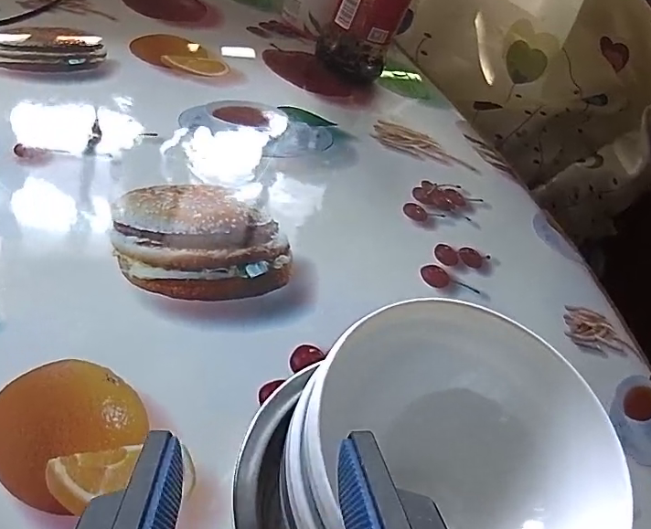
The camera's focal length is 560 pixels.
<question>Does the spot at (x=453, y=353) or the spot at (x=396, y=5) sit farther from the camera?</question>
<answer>The spot at (x=396, y=5).</answer>
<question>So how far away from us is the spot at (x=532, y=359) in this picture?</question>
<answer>Around 16.9cm.</answer>
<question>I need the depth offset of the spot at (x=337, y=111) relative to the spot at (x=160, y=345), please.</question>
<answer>Around 20.4cm.</answer>
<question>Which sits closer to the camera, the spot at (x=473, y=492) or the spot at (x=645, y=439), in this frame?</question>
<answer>The spot at (x=473, y=492).</answer>
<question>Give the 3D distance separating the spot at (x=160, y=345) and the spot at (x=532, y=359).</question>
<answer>Around 14.9cm.</answer>
